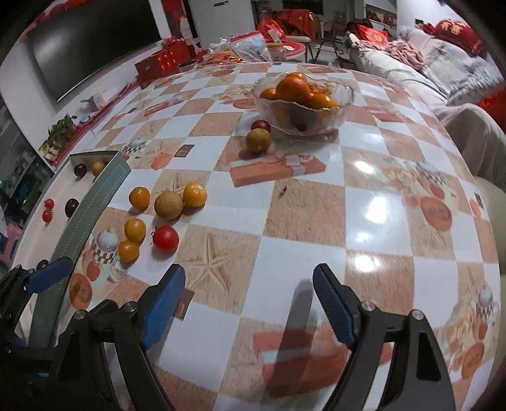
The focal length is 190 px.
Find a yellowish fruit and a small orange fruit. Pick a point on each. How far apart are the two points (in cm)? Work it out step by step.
Yellowish fruit: at (169, 204), depth ≈ 15.4 cm
Small orange fruit: at (292, 89), depth ≈ 17.4 cm
Difference across the image ≈ 17.1 cm
Depth difference = 17.4 − 15.4 = 2.0 cm
Distance = √(difference across the image² + depth difference²) = √(17.1² + 2.0²) = 17.2 cm
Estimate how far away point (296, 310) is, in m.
0.117
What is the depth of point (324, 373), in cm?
8.9
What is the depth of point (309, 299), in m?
0.119
